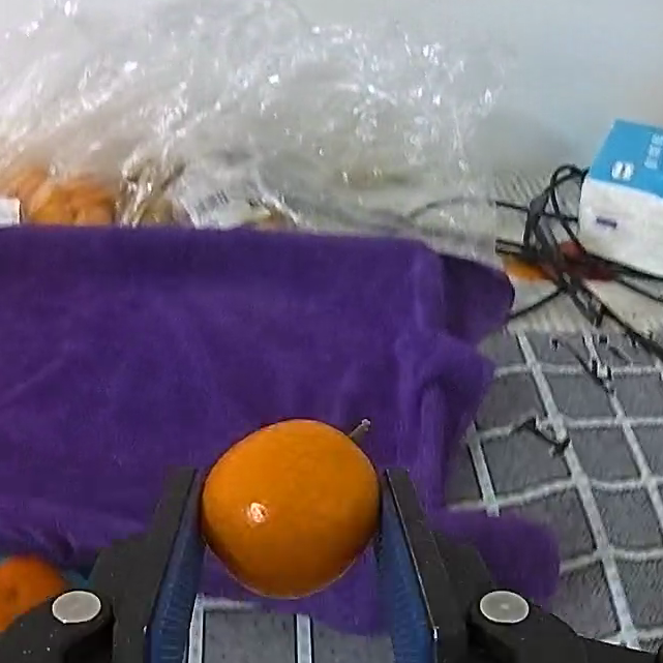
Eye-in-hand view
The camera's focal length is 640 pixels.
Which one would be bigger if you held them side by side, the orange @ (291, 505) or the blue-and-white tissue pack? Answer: The blue-and-white tissue pack
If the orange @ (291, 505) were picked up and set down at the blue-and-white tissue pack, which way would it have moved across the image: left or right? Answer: Right
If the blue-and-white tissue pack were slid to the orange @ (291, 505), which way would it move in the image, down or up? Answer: Down
